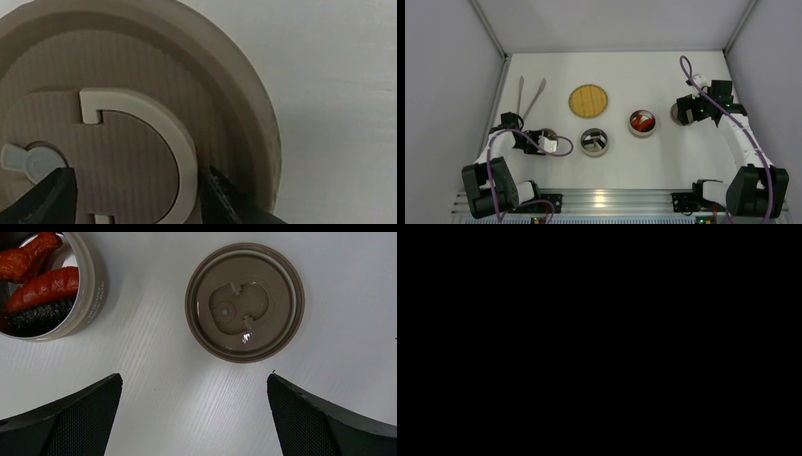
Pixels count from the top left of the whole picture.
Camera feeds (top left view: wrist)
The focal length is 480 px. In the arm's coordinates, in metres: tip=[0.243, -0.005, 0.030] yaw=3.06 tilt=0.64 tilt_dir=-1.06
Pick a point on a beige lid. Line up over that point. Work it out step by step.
Beige lid: at (115, 72)
Going straight down, the gripper lands at: (136, 181)
Gap right in the image ≈ -0.003 m
Gap up in the image ≈ 0.036 m
Image right, in the arm's axes = (cos(yaw), sin(yaw)) = (cos(3.06), sin(3.06)) = (-0.997, 0.082)
Image up, in the arm's axes = (-sin(yaw), cos(yaw)) = (-0.082, -0.997)
Move = gap right × image right + gap up × image up = -0.003 × (-0.997, 0.082) + 0.036 × (-0.082, -0.997) = (0.000, -0.036) m
Target = tip + move = (0.243, -0.005) + (0.000, -0.036) = (0.243, -0.041) m
Distance to move = √(0.000² + (-0.036)²) = 0.036 m
Lined up already (within 0.02 m)? 0.036 ≥ 0.02, so no
